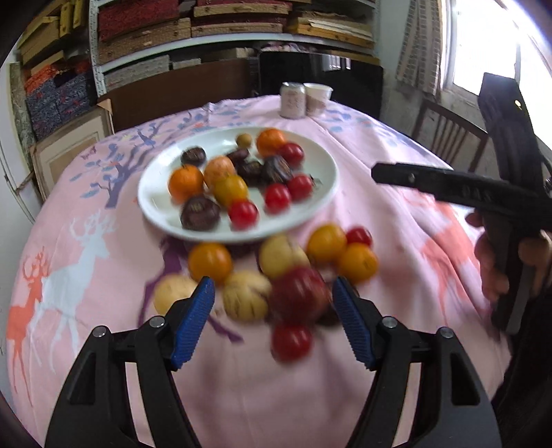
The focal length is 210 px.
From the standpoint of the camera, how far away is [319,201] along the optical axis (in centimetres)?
21.4

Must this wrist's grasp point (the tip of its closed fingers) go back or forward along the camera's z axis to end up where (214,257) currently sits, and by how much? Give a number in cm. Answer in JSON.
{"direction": "forward", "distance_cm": 3.3}

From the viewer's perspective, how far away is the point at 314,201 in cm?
23.3

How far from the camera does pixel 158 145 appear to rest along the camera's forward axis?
392 millimetres

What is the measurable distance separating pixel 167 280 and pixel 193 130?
0.408m

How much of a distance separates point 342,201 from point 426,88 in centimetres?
137.3

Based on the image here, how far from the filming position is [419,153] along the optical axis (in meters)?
0.369

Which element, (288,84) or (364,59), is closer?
(288,84)

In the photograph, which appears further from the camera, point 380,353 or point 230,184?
point 230,184

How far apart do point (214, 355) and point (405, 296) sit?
0.172 metres

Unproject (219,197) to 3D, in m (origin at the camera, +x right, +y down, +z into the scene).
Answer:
(-0.057, -0.031, 0.218)

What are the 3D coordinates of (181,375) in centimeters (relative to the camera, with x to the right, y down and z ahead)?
(-6.9, 11.2, 12.1)

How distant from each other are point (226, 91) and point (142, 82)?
49.6cm

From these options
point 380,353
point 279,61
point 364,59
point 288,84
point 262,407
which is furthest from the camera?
point 364,59

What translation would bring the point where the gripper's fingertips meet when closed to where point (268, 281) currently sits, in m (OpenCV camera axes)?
(-0.003, 0.006, 0.028)

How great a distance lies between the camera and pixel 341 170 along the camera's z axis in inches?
12.27

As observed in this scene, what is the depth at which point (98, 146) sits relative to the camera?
0.423 m

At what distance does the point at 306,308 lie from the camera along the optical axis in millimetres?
121

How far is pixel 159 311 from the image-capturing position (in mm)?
136

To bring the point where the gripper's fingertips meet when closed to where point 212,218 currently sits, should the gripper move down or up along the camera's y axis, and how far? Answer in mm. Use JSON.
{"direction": "up", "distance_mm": 43}

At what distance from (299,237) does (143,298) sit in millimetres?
166

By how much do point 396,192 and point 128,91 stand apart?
4.218 ft

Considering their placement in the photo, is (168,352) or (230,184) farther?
(230,184)

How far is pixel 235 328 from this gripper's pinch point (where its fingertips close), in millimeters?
58

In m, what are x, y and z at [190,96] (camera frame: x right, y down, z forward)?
(-0.458, -0.724, 0.949)

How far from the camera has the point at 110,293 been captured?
159 millimetres

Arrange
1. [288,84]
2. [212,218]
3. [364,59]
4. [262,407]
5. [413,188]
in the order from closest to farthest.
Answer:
[262,407], [413,188], [212,218], [288,84], [364,59]
